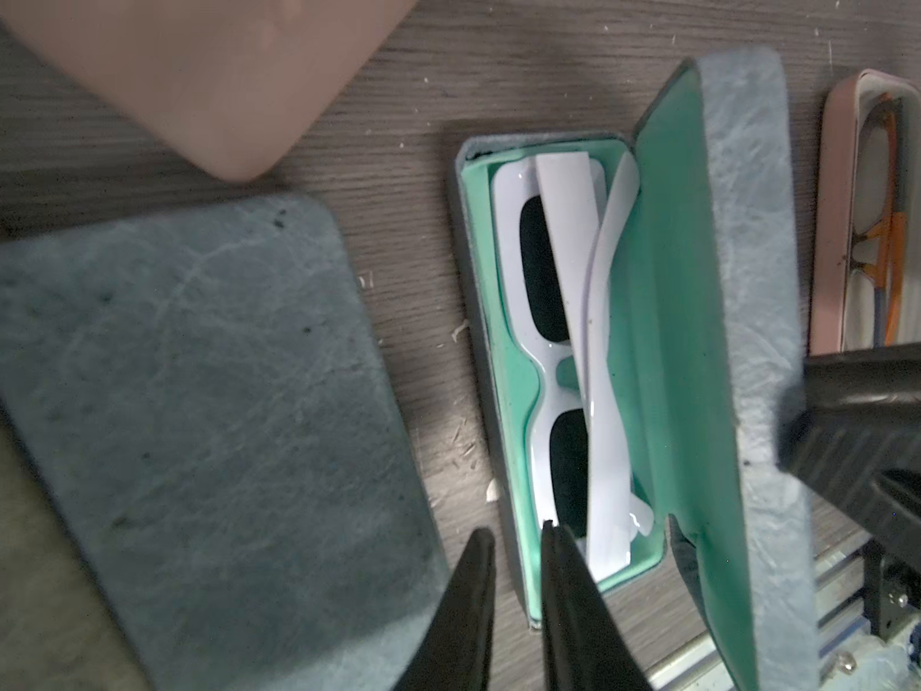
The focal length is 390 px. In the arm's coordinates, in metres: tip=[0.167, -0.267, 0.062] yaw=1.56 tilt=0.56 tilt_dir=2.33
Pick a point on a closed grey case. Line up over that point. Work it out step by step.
Closed grey case: at (191, 418)
Spot straight below the gripper: (457, 473)
Error right in the image ≈ -0.065 m
Error up in the image ≈ 0.036 m
Image right, in the arm's axes = (cos(yaw), sin(yaw)) = (cos(1.56), sin(1.56)) = (0.011, 1.000)
Image up, in the arm's axes = (-sin(yaw), cos(yaw)) = (-1.000, 0.011)
Move = error right × image right + error up × image up = -0.065 × (0.011, 1.000) + 0.036 × (-1.000, 0.011) = (-0.037, -0.065) m
Goal = tip + move = (0.167, -0.267) + (-0.037, -0.065) = (0.130, -0.332) m
Distance to move = √((-0.037)² + (-0.065)²) = 0.075 m
Already lined up (within 0.02 m)? 0.075 ≥ 0.02, so no
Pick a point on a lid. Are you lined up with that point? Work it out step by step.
Lid: at (741, 269)
Spot straight below the gripper: (457, 473)
Error right in the image ≈ 0.045 m
Error up in the image ≈ 0.064 m
Image right, in the arm's axes = (cos(yaw), sin(yaw)) = (cos(1.56), sin(1.56)) = (0.011, 1.000)
Image up, in the arm's axes = (-sin(yaw), cos(yaw)) = (-1.000, 0.011)
Move = error right × image right + error up × image up = 0.045 × (0.011, 1.000) + 0.064 × (-1.000, 0.011) = (-0.064, 0.046) m
Goal = tip + move = (0.167, -0.267) + (-0.064, 0.046) = (0.103, -0.221) m
Distance to move = √((-0.064)² + 0.046²) = 0.079 m
Lined up (within 0.02 m)? 0.079 ≥ 0.02, so no
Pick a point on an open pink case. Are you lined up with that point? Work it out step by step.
Open pink case: at (836, 179)
Spot straight below the gripper: (457, 473)
Error right in the image ≈ 0.204 m
Error up in the image ≈ 0.116 m
Image right, in the arm's axes = (cos(yaw), sin(yaw)) = (cos(1.56), sin(1.56)) = (0.011, 1.000)
Image up, in the arm's axes = (-sin(yaw), cos(yaw)) = (-1.000, 0.011)
Move = error right × image right + error up × image up = 0.204 × (0.011, 1.000) + 0.116 × (-1.000, 0.011) = (-0.114, 0.205) m
Goal = tip + move = (0.167, -0.267) + (-0.114, 0.205) = (0.053, -0.062) m
Distance to move = √((-0.114)² + 0.205²) = 0.235 m
Lined up (within 0.02 m)? 0.235 ≥ 0.02, so no
